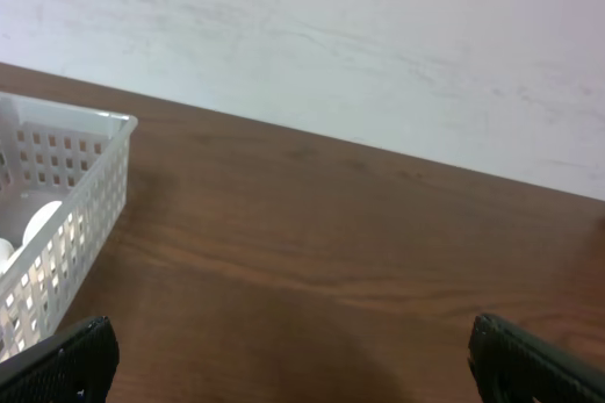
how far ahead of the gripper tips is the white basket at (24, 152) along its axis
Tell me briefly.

Close to 25.6 centimeters.

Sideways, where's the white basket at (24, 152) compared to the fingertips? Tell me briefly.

Best guess: 23.9 centimeters to the left.

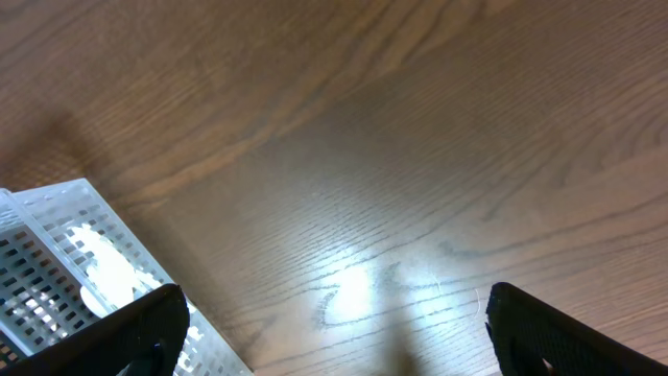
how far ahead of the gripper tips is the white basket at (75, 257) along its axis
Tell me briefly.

Close to 18.2 centimeters.

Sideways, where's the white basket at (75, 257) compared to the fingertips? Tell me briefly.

Best guess: 23.8 centimeters to the left.

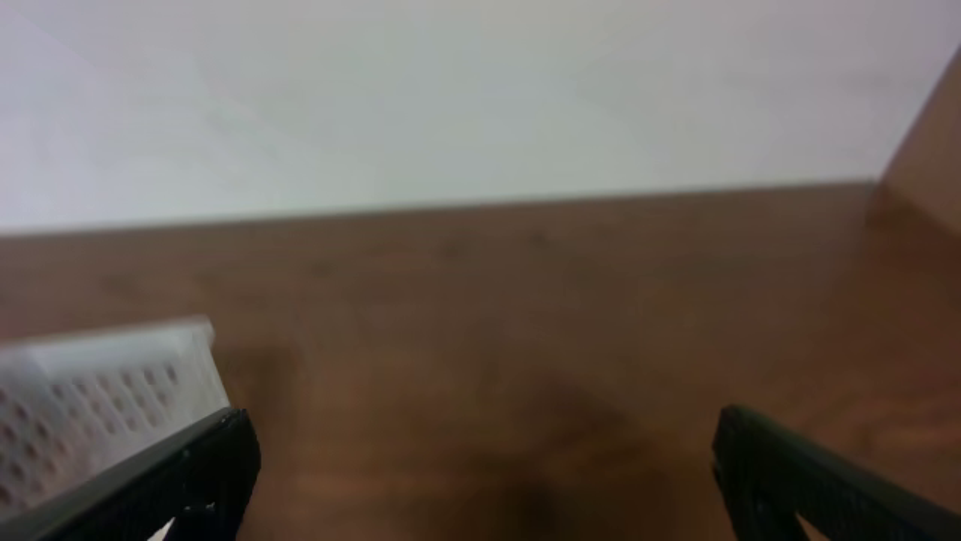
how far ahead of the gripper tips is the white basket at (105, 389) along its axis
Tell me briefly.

Close to 17.2 centimeters.

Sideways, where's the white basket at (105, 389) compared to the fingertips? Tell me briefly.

Best guess: 23.6 centimeters to the left.

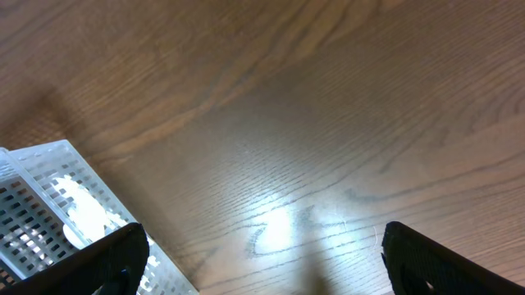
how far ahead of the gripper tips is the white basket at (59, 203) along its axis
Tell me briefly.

Close to 18.0 centimeters.

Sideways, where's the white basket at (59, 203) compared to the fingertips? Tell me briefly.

Best guess: 23.7 centimeters to the left.

